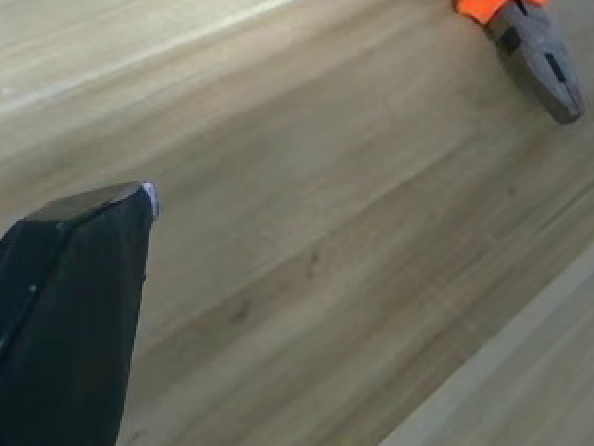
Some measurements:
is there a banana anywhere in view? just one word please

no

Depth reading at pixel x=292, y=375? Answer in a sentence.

The range from the camera to pixel x=292, y=375 is 246 millimeters.

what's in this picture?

a wood-grain surface with a pair of pliers partly in view at the top right and a dark gripper finger at the lower left.

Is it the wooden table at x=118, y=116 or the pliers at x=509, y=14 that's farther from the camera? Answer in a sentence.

Comparing the pliers at x=509, y=14 and the wooden table at x=118, y=116, the more distant object is the pliers.

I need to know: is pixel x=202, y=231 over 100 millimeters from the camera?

Yes.

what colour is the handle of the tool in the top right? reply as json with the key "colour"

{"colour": "orange"}

